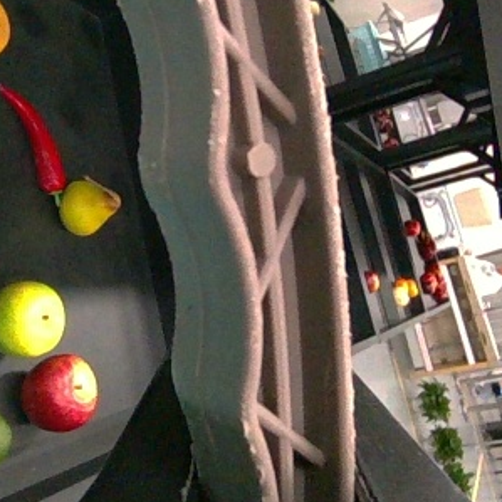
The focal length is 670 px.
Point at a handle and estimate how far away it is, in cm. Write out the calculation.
Position in the image: (232, 203)
Edges: (149, 198), (335, 165)
Size in the image = √((335 - 149)² + (198 - 165)²) = 189 px
Physical size ≈ 2.0 cm
Distance = focal length · physical size / size in the image = 670 · 2.0 / 189 = 7.1 cm
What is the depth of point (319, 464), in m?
0.069
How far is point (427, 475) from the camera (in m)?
0.065
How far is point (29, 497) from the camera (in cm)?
66.0
